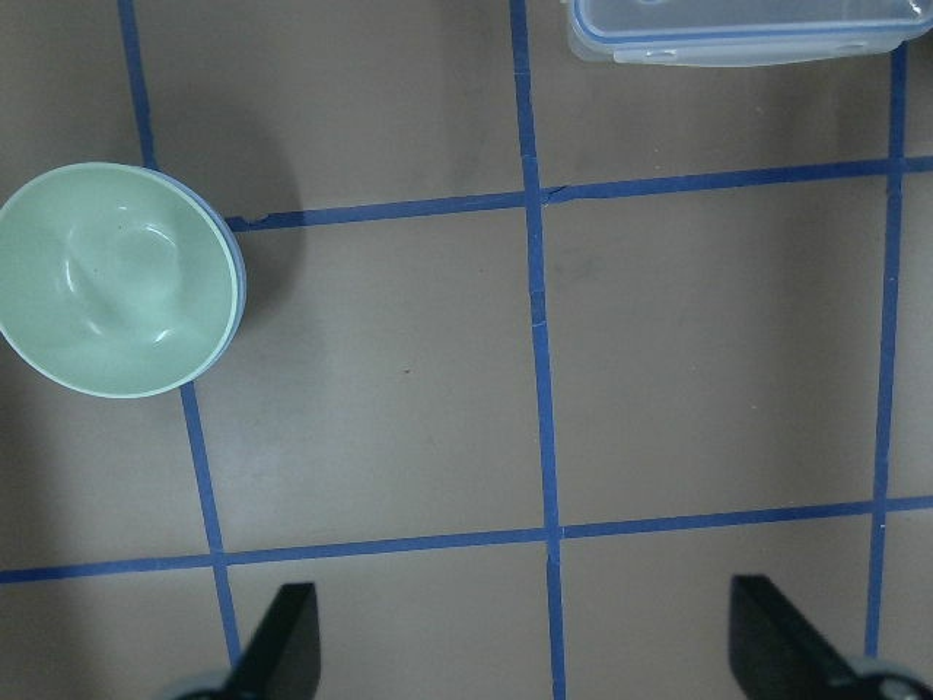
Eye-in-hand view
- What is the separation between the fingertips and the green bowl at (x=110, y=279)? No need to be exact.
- 0.39 meters
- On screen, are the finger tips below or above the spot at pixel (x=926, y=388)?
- below
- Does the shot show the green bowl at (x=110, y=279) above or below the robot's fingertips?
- above
